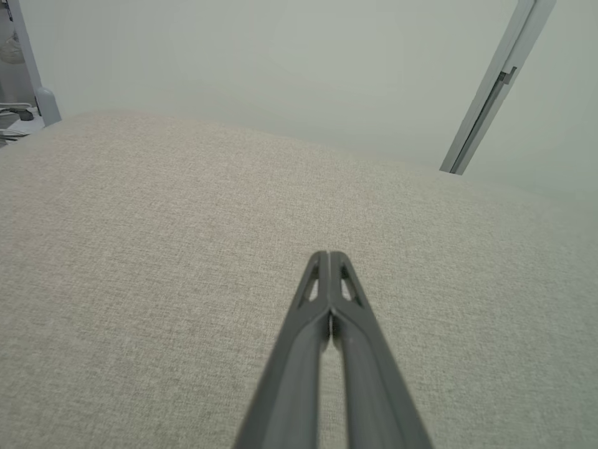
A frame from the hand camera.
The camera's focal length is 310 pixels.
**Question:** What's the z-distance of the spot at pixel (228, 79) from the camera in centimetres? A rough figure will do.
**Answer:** about 65 centimeters

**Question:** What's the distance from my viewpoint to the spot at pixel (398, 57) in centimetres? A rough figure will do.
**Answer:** about 58 centimeters

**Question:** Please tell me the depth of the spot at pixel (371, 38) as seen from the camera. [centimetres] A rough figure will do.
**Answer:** about 56 centimeters

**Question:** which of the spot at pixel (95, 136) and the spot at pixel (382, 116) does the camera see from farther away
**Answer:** the spot at pixel (382, 116)

